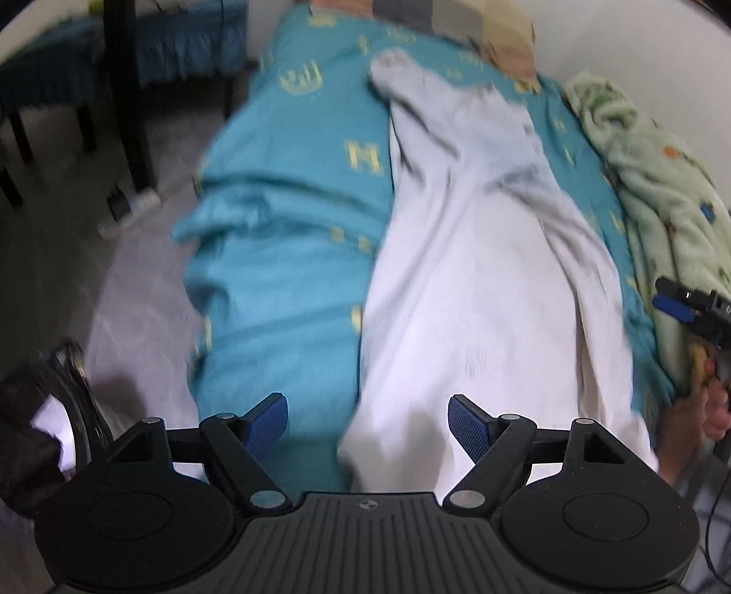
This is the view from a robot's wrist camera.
I need the actual distance from the spot at 415,142 to the spot at 208,246, not the on-screen one. Answer in a sentence.
=> The spot at 415,142 and the spot at 208,246 are 24.9 centimeters apart.
Estimate the real-world distance between the spot at 316,423 and the spot at 235,347. Answer in a sentence.
=> Taking depth into account, the spot at 316,423 and the spot at 235,347 are 8.2 centimeters apart.
What's the distance from my viewpoint to the spot at 415,142? Answer in a sentence.
=> The z-distance from the camera to the spot at 415,142 is 34.8 centimeters.
What is the distance between the camera and the spot at 384,94? Answer in a sentence.
=> In camera coordinates, the spot at 384,94 has a depth of 39.1 centimeters.
distance from camera to the spot at 519,366? Answer in a sentence.
=> The range from the camera to the spot at 519,366 is 28.2 centimeters.
How much is the distance from the spot at 519,366 to the spot at 384,94? Answer in a sentence.
=> Measured in 3D, the distance from the spot at 519,366 to the spot at 384,94 is 38.1 centimeters.
